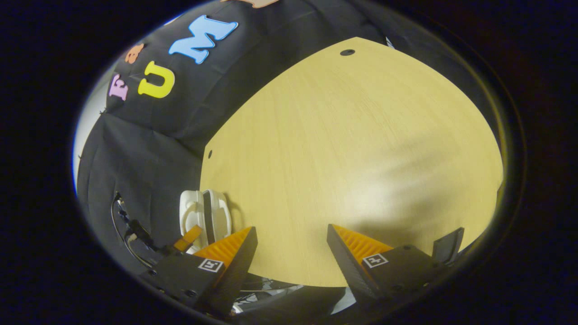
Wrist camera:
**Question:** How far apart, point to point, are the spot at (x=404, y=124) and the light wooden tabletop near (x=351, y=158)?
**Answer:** Estimated: 5.0 inches.

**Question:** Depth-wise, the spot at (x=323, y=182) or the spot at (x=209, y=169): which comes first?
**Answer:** The spot at (x=323, y=182) is closer to the camera.

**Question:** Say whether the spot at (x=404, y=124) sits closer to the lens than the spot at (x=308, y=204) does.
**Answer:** yes

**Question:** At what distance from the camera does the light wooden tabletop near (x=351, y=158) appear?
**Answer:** The depth is 9.6 inches.

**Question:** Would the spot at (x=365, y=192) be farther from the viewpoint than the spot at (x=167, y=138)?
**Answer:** no

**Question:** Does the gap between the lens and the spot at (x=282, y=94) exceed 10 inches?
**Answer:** yes

